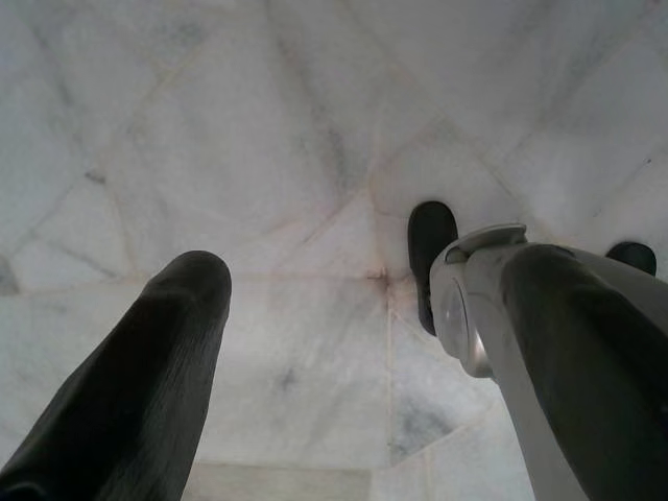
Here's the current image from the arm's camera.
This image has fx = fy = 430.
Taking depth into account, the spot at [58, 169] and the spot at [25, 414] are 15.5 in apart.
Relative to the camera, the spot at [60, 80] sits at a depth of 23.3 in.
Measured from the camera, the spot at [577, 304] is 3.0 in away.
